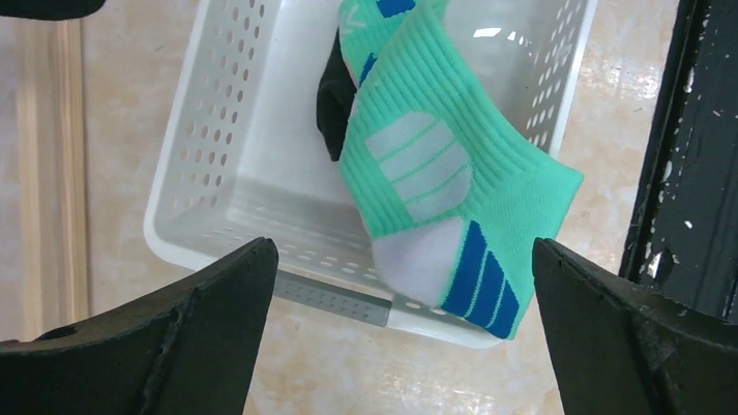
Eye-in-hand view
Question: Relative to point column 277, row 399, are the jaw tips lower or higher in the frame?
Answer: higher

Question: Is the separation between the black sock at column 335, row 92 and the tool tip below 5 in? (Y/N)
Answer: N

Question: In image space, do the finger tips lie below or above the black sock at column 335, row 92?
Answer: below

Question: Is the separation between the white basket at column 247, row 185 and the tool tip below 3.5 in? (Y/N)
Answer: N

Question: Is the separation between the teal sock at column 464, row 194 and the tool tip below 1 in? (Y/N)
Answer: N

